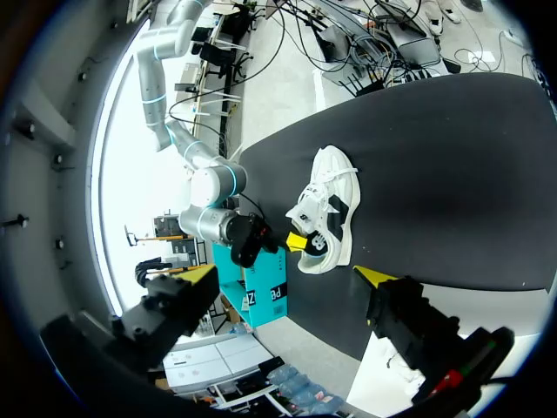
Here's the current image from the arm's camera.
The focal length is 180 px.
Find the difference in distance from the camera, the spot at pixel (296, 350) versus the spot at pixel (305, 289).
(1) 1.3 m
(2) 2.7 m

1

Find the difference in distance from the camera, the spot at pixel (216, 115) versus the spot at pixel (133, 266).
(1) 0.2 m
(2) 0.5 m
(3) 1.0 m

3

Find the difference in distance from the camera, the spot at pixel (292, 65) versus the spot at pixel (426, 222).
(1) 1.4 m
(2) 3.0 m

1

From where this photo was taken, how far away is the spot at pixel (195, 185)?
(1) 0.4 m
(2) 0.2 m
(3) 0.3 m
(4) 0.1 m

1

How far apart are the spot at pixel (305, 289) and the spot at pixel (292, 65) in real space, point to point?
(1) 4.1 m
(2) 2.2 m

2

